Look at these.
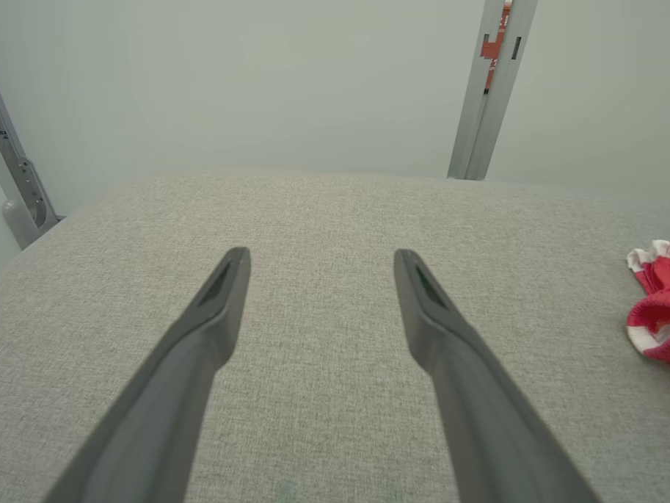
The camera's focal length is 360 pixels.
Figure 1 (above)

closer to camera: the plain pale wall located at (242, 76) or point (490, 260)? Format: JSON {"result": "point (490, 260)"}
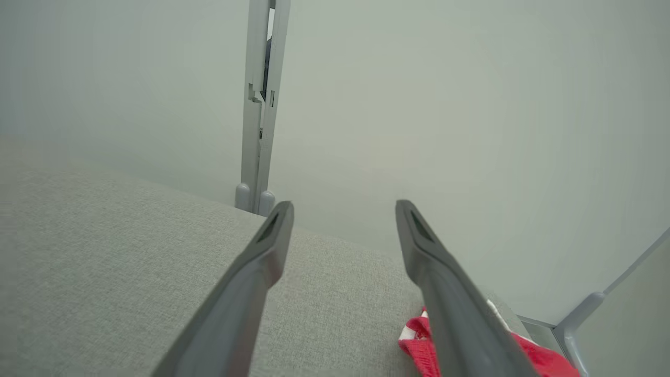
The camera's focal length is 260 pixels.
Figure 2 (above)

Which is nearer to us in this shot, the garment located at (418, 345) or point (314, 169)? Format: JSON {"result": "garment located at (418, 345)"}
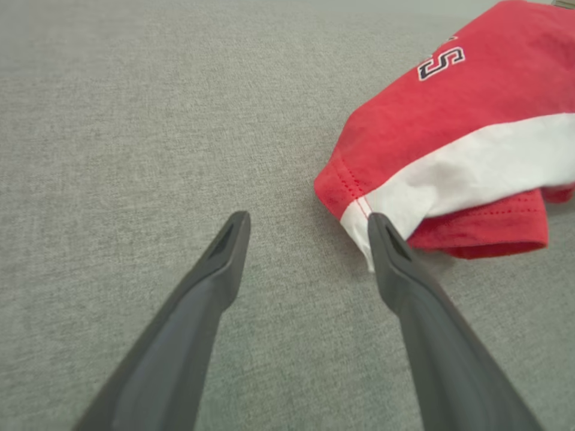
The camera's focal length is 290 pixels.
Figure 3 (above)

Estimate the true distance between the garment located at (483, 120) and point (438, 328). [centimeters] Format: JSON {"result_cm": 10.1}
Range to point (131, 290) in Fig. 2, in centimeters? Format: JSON {"result_cm": 24.7}
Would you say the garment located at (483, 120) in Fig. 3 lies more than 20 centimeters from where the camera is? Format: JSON {"result": false}
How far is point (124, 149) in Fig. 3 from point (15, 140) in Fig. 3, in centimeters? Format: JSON {"result_cm": 5.3}
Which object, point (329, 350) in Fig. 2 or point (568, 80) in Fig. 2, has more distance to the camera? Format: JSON {"result": "point (568, 80) in Fig. 2"}
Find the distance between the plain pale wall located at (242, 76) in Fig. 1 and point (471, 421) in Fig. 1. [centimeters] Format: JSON {"result_cm": 72.0}
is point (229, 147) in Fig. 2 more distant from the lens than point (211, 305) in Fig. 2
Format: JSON {"result": true}
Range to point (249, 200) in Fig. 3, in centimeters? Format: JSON {"result_cm": 14.6}
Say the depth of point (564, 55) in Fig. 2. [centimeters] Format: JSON {"result_cm": 45.5}
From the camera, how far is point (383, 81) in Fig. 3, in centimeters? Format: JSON {"result_cm": 23.2}
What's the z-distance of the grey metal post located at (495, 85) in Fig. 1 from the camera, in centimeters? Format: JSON {"result_cm": 64.6}
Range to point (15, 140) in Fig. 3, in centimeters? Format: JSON {"result_cm": 14.3}
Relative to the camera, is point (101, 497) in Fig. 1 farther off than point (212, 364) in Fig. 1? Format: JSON {"result": false}
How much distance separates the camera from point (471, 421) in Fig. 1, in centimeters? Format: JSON {"result_cm": 6.8}
